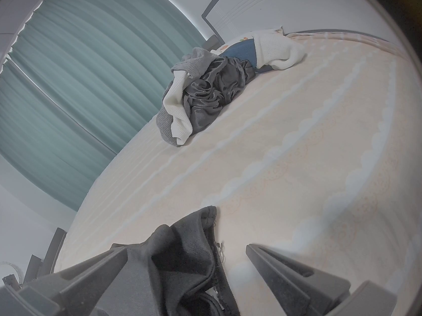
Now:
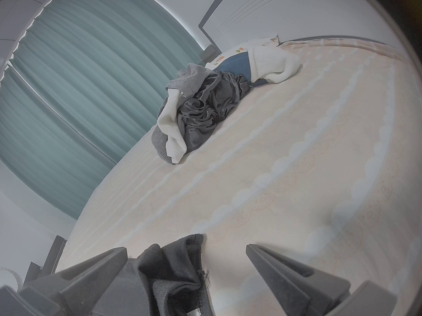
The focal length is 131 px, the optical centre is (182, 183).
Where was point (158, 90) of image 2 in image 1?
[159, 80]
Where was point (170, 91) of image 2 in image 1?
[176, 72]
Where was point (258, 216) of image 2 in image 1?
[272, 185]
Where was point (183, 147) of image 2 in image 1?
[189, 129]
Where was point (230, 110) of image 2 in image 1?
[236, 93]
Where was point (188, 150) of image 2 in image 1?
[194, 132]
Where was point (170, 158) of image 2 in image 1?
[176, 139]
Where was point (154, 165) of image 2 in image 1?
[158, 150]
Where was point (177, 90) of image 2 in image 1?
[183, 71]
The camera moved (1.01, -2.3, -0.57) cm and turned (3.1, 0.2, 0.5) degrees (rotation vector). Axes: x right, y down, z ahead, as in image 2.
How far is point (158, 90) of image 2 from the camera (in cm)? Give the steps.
Match in image 1: (159, 80)
Lens distortion: too large to triangulate
Depth by eye ≈ 123.2 cm
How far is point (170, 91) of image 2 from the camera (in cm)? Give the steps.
Match in image 1: (176, 72)
Lens distortion: too large to triangulate
Depth by eye ≈ 23.9 cm
